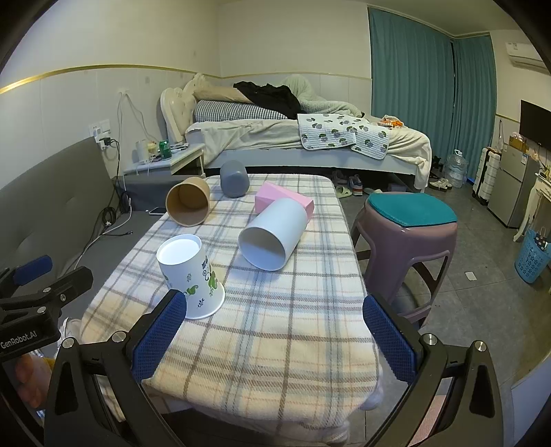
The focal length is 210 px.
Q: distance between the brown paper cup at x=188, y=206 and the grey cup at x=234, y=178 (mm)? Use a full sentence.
The brown paper cup at x=188, y=206 and the grey cup at x=234, y=178 are 123 millimetres apart.

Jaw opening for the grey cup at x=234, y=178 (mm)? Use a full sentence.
To grasp the grey cup at x=234, y=178, the gripper must open about 67 millimetres.

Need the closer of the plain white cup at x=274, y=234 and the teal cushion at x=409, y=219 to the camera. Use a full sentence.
Comparing how far the plain white cup at x=274, y=234 and the teal cushion at x=409, y=219 are from the camera, the nearer is the plain white cup.

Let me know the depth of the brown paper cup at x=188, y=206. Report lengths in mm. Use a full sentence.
From where the picture was taken, the brown paper cup at x=188, y=206 is about 451 millimetres away.

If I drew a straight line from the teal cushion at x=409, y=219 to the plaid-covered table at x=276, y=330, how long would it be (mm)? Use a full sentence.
The Euclidean distance from the teal cushion at x=409, y=219 to the plaid-covered table at x=276, y=330 measures 455 millimetres.

